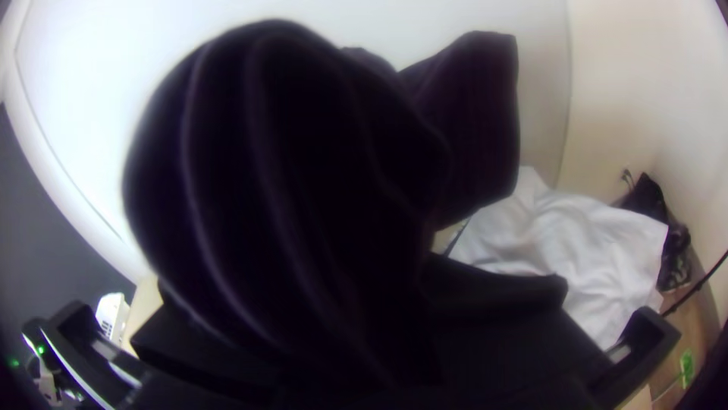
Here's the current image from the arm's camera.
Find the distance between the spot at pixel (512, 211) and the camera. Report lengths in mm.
289 mm.
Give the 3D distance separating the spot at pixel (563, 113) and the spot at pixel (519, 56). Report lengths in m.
0.270 m.
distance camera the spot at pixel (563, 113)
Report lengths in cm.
59.1 cm.
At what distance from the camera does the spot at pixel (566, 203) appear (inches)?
10.4 in.
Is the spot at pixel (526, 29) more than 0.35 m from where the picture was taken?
Yes.
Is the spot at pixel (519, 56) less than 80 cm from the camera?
Yes.
